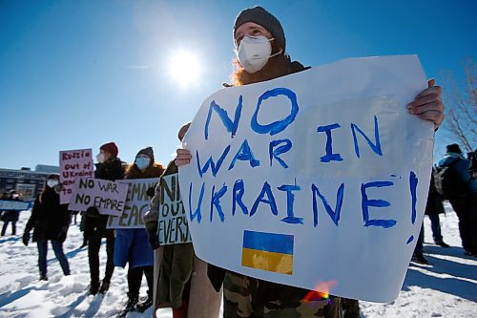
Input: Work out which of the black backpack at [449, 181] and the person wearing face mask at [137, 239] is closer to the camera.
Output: The person wearing face mask.
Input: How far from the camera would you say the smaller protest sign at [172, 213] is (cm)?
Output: 207 cm.
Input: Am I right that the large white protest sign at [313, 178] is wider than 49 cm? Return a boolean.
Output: True
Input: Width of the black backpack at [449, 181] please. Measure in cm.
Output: 34 cm.
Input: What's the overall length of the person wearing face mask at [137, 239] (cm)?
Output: 155 cm.
